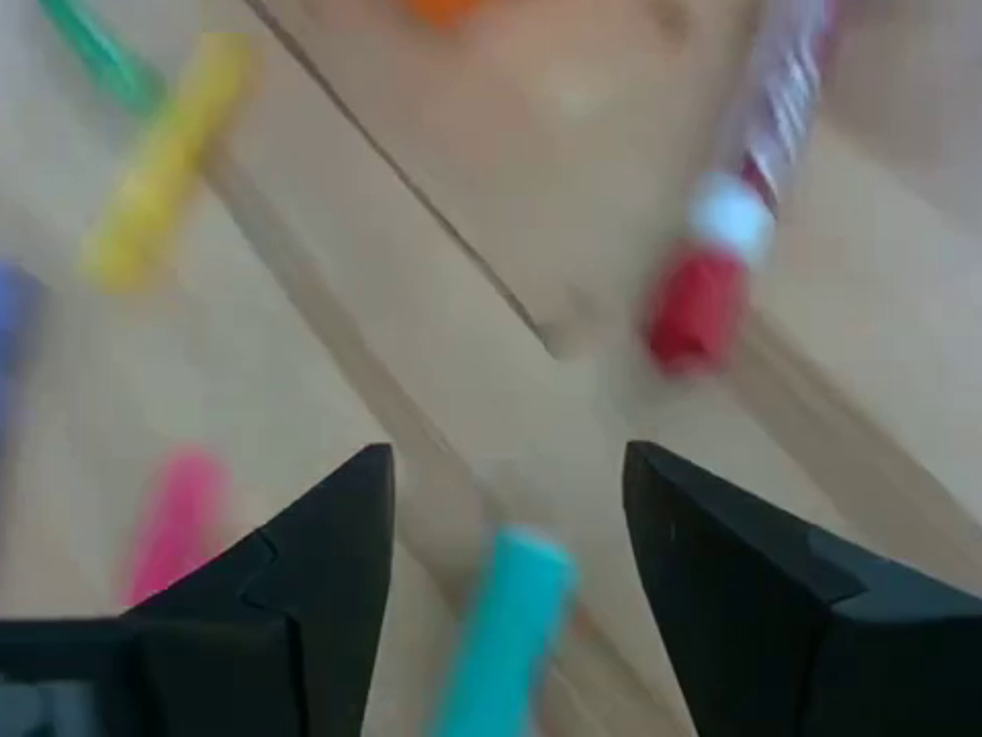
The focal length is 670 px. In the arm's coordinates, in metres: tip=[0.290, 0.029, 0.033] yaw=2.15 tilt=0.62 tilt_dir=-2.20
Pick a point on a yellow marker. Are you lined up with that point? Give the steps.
Yellow marker: pixel (127, 246)
Where the gripper would land if lowered vertically: (558, 487)
Gap right in the image ≈ -0.120 m
Gap up in the image ≈ 0.068 m
Image right, in the arm's axes = (cos(yaw), sin(yaw)) = (cos(2.15), sin(2.15)) = (-0.547, 0.837)
Image up, in the arm's axes = (-sin(yaw), cos(yaw)) = (-0.837, -0.547)
Move = gap right × image right + gap up × image up = -0.120 × (-0.547, 0.837) + 0.068 × (-0.837, -0.547) = (0.009, -0.138) m
Target = tip + move = (0.290, 0.029) + (0.009, -0.138) = (0.299, -0.109) m
Length of the move = √(0.009² + (-0.138)²) = 0.138 m
Lined up (within 0.02 m)? 0.138 ≥ 0.02, so no
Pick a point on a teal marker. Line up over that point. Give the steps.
Teal marker: pixel (514, 625)
Where the gripper would land if lowered vertically: (558, 487)
Gap right in the image ≈ -0.009 m
Gap up in the image ≈ -0.030 m
Image right, in the arm's axes = (cos(yaw), sin(yaw)) = (cos(2.15), sin(2.15)) = (-0.547, 0.837)
Image up, in the arm's axes = (-sin(yaw), cos(yaw)) = (-0.837, -0.547)
Move = gap right × image right + gap up × image up = -0.009 × (-0.547, 0.837) + (-0.030) × (-0.837, -0.547) = (0.030, 0.009) m
Target = tip + move = (0.290, 0.029) + (0.030, 0.009) = (0.320, 0.038) m
Length of the move = √(0.030² + 0.009²) = 0.031 m
Lined up already (within 0.02 m)? 0.031 ≥ 0.02, so no
